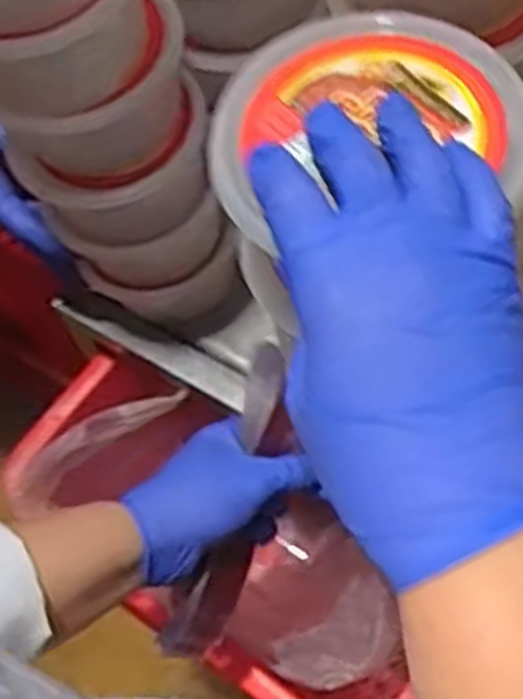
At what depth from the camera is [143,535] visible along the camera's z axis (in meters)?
0.576

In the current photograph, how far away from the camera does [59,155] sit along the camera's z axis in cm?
58.1

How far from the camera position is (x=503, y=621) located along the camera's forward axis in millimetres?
292

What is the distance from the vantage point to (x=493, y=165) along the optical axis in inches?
14.30

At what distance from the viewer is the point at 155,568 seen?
1.937 feet

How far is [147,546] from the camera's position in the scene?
57.7 centimetres

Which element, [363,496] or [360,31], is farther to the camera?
[360,31]

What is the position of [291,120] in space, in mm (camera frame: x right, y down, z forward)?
(12, -85, 381)

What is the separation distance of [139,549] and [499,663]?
31.2 cm

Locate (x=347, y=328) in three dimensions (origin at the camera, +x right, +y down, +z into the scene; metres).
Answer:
(0.026, -0.006, 0.308)

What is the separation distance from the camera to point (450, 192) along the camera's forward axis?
1.101 feet

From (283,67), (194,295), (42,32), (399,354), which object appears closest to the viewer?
(399,354)

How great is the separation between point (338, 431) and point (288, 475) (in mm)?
308

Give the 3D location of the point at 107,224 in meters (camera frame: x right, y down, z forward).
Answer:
(-0.091, -0.076, 0.637)

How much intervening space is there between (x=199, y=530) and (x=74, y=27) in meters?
0.277

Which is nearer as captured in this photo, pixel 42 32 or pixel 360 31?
pixel 360 31

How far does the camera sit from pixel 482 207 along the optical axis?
13.15 inches

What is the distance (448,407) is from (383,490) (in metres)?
0.031

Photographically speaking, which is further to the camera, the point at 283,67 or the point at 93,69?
the point at 93,69

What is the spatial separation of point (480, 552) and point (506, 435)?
0.118 feet

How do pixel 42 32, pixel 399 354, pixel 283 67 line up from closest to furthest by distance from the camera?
pixel 399 354 < pixel 283 67 < pixel 42 32

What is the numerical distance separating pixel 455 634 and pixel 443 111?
193 millimetres

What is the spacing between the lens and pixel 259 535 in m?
0.650
